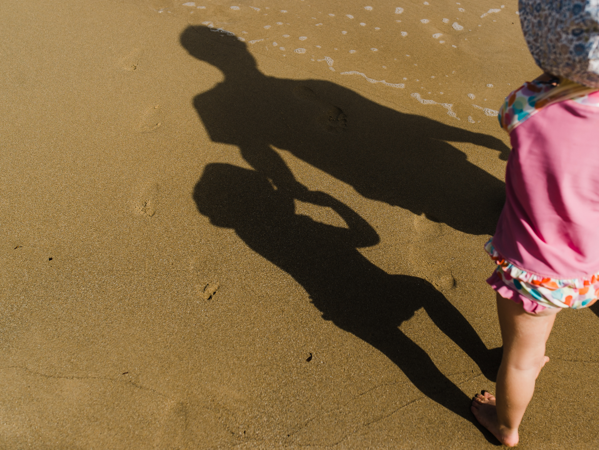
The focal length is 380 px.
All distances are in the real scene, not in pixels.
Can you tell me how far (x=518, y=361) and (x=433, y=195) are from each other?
134 cm

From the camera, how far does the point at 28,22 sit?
3.58 metres

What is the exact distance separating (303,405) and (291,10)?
13.2ft

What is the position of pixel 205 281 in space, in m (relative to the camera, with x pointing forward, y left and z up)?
(2.01, 0.49, -0.30)

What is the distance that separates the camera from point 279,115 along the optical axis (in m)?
2.93

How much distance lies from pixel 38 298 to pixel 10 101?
1776 mm

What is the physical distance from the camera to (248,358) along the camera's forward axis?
177cm

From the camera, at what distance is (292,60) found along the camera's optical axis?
138 inches

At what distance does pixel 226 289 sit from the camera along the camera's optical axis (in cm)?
199

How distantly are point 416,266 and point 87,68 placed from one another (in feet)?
9.90

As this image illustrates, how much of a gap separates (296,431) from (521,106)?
1.43 metres

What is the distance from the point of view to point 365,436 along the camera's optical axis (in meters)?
1.56

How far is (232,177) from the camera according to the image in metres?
2.50

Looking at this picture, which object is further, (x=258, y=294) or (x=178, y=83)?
(x=178, y=83)

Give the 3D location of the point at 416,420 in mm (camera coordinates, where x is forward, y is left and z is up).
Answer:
(1610, -495, -827)

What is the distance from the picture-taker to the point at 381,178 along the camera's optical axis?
101 inches

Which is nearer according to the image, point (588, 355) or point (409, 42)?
point (588, 355)

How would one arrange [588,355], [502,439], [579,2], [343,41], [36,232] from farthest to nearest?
[343,41] → [36,232] → [588,355] → [502,439] → [579,2]

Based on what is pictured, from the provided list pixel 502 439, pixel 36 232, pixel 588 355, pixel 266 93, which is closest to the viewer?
pixel 502 439

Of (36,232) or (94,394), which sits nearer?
(94,394)

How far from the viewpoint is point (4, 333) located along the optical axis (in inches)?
71.5

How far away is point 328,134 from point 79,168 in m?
1.69

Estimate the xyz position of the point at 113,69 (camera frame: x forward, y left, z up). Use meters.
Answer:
(3.19, 1.53, 1.27)
